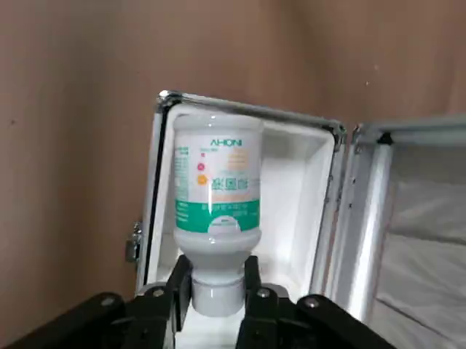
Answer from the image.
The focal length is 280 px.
Quick one: is the hydrogen peroxide under 7 cm wide? Answer yes or no. yes
Give me the range from the camera to the open case. (Unit: centimeters) 28.1 cm
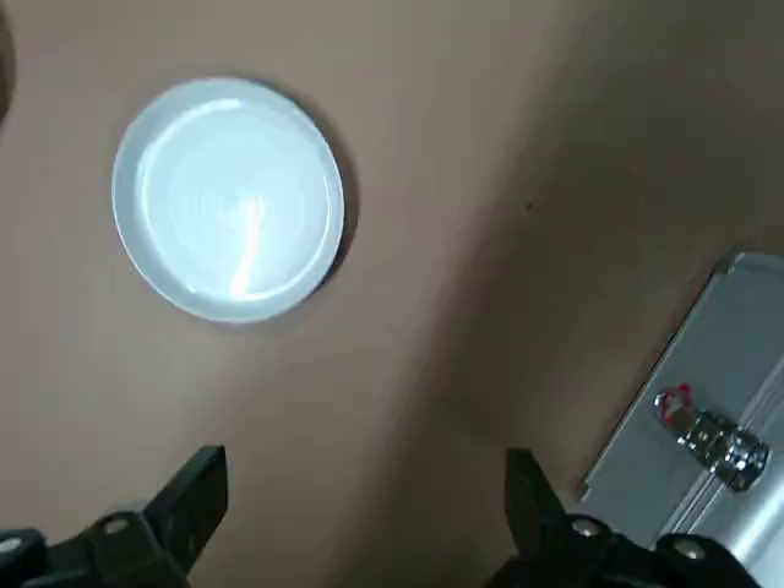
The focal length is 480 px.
Quick one: is the gray plate under 8 cm wide? Answer yes or no. no
Give me the range from the camera to the gray plate. (Unit: centimeters) 38.1 cm
